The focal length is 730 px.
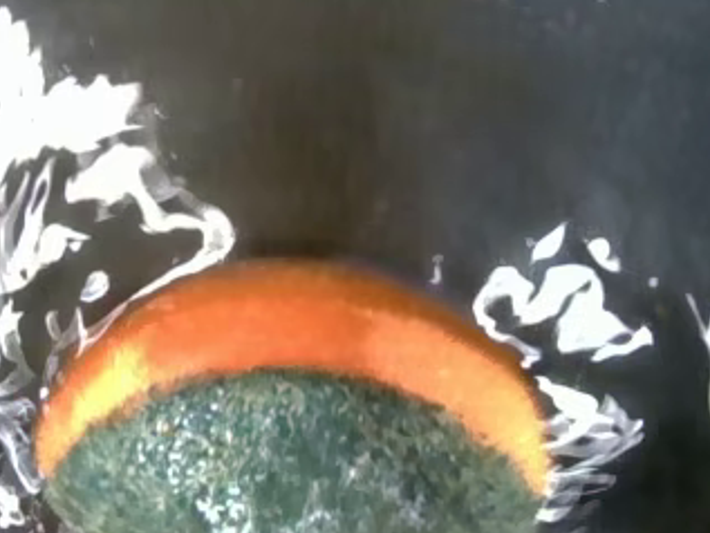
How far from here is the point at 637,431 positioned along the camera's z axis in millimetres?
102

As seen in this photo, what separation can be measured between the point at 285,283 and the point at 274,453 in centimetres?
2.1

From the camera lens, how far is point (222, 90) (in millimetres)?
88

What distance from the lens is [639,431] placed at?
0.336 feet

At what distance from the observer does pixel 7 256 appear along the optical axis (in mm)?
87

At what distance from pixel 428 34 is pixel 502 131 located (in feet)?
0.050

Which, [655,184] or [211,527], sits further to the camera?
[655,184]

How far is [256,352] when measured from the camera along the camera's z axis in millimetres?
81

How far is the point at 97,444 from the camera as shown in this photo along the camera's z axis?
0.269ft

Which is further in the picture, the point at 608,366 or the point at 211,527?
the point at 608,366

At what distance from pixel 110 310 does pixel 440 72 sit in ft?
0.167

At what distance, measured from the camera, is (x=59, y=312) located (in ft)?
0.292

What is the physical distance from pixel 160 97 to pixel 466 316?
0.048m

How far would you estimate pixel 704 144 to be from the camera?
0.323ft

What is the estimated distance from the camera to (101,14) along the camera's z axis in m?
0.085

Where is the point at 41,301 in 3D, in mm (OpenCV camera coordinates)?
(-39, 4, 89)

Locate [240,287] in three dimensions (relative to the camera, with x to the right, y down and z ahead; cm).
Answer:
(-1.4, 0.3, 8.8)

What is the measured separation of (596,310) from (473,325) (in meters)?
0.017

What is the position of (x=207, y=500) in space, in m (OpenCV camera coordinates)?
(-0.016, 0.026, 0.079)

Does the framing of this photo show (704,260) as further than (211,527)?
Yes
